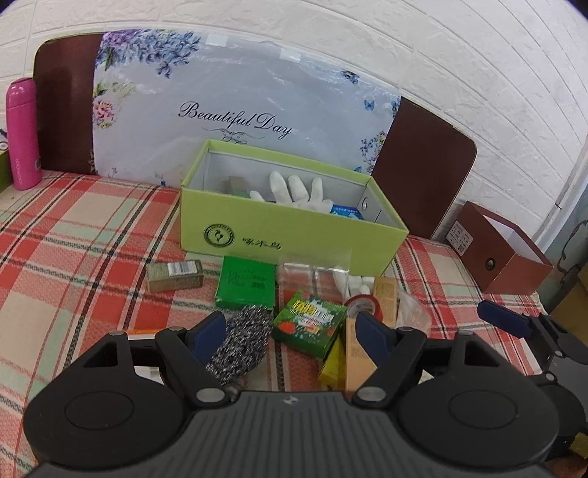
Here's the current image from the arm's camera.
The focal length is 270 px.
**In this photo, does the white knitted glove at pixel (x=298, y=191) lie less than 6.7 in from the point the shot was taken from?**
no

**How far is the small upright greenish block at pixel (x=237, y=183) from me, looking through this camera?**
15.6 in

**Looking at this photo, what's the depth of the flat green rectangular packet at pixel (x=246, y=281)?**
11.4 in

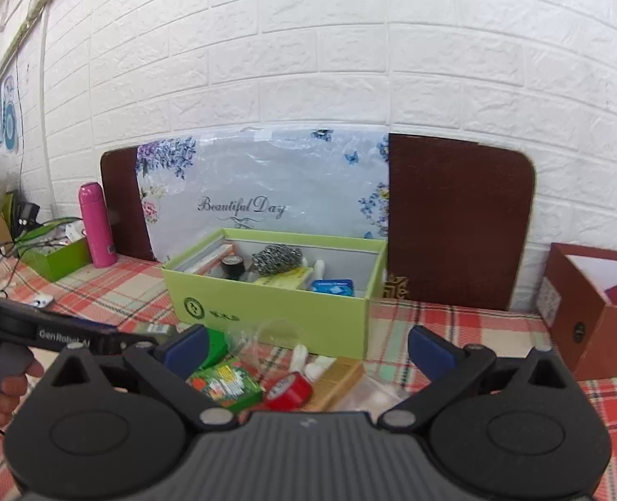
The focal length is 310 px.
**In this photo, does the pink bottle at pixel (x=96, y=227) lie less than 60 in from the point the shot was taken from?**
yes

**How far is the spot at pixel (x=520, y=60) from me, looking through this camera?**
11.5 in

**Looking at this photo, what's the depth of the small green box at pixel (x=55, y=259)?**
20.8 in

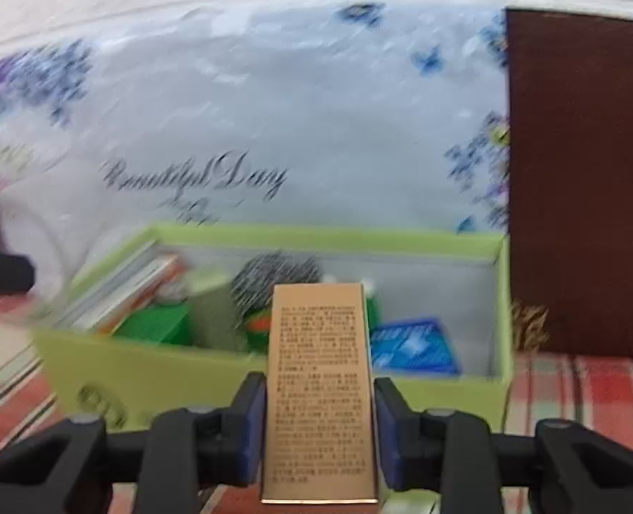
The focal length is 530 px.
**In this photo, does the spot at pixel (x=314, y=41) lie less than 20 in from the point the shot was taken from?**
yes

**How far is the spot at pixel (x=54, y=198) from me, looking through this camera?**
17.8 in

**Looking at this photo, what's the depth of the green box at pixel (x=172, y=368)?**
10.2 in

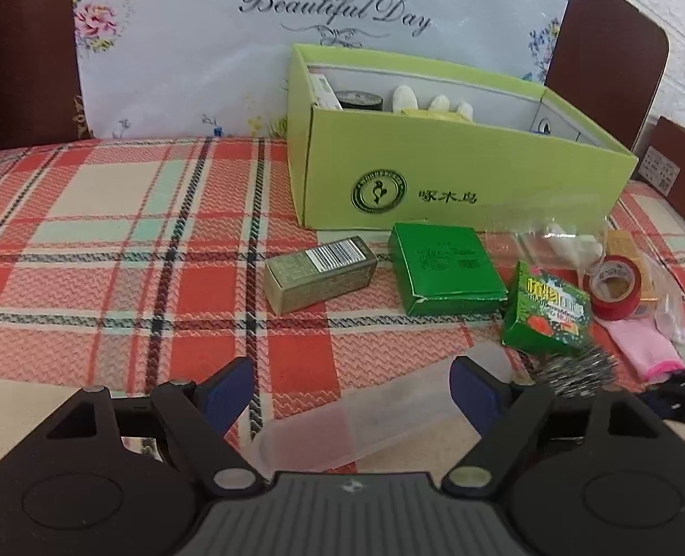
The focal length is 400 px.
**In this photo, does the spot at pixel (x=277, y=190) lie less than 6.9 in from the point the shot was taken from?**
no

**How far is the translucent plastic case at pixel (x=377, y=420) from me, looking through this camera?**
7.0 in

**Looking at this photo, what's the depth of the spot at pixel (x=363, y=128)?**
8.4 in

